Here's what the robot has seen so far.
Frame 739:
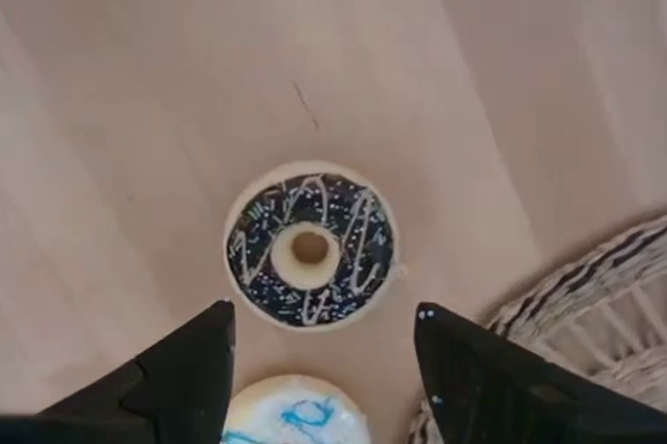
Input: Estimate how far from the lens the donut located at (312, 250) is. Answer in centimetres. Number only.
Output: 21.6
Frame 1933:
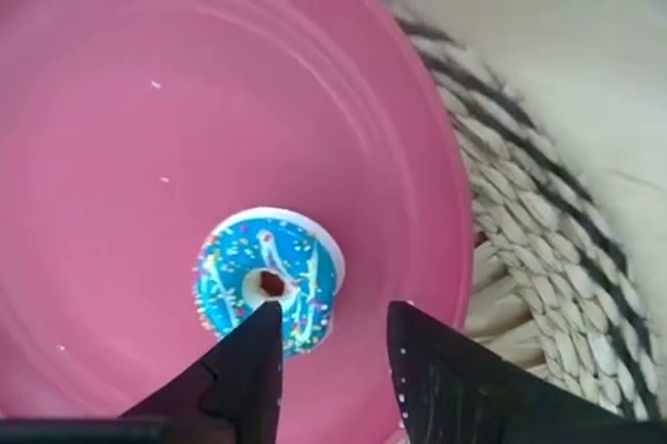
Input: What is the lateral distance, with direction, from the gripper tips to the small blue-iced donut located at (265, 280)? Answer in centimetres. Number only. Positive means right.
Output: -1.8
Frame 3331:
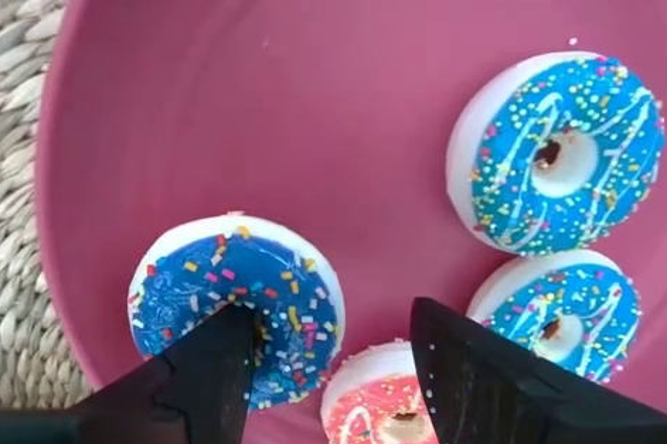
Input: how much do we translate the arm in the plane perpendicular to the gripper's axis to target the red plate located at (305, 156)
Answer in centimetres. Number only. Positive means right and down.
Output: [-0.6, -3.9]
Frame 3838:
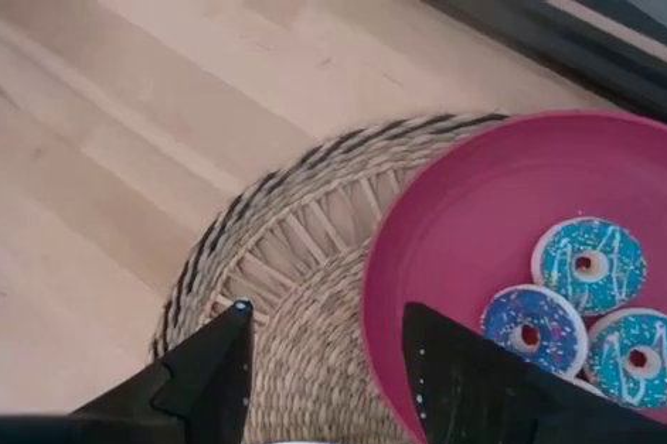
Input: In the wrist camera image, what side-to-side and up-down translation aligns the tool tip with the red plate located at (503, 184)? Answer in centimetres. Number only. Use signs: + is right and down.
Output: [10.3, -0.5]
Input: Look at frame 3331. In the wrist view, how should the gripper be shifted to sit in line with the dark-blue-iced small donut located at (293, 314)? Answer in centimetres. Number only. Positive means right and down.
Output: [-0.9, -1.0]
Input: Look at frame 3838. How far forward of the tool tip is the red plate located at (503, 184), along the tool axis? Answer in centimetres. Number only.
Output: 14.3
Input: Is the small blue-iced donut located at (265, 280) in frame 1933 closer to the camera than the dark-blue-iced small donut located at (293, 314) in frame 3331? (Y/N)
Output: N.
